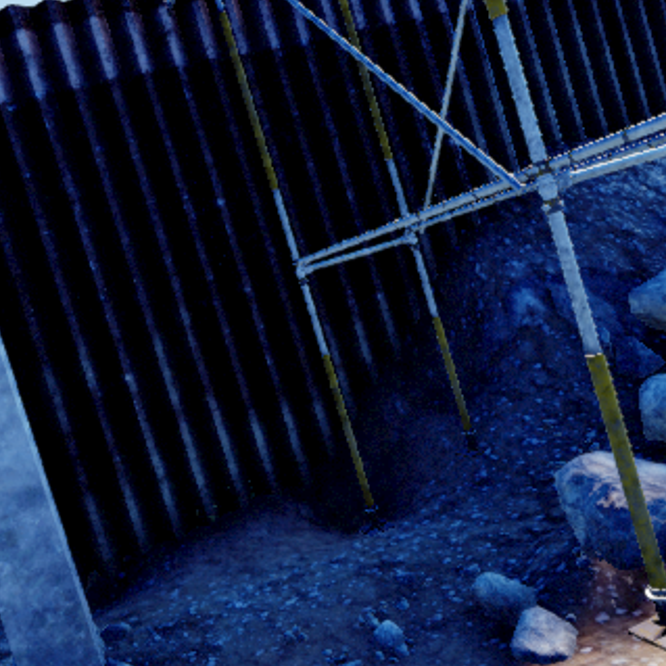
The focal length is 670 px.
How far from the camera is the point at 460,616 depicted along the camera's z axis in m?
5.40

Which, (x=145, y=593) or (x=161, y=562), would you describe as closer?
(x=145, y=593)

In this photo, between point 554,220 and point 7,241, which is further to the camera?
point 7,241

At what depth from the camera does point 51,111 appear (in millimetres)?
8621

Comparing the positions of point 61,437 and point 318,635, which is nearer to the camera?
point 318,635

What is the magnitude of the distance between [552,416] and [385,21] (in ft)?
21.5

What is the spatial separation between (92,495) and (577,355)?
6.62m

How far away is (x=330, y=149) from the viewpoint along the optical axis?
10239 millimetres

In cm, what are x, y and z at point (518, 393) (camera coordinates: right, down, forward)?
(231, 77, 892)

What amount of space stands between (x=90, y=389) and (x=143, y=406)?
0.75m

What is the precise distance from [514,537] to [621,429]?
2779mm

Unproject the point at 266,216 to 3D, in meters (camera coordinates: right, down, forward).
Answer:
(-1.03, -1.73, 9.82)

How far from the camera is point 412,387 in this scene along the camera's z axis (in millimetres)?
10198

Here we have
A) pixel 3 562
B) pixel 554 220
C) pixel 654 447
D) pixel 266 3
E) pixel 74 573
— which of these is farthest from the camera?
pixel 266 3

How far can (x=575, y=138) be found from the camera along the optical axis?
12070 mm

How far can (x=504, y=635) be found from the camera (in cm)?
495

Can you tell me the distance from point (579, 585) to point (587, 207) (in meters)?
7.35

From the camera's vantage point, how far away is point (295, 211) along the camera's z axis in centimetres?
995

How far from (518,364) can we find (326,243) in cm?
322

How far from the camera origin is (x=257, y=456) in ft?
31.6

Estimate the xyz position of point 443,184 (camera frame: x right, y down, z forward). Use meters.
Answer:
(1.72, -2.40, 11.13)

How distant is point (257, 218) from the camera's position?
31.9 feet

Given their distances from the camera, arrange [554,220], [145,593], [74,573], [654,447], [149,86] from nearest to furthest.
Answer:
[554,220], [74,573], [654,447], [145,593], [149,86]
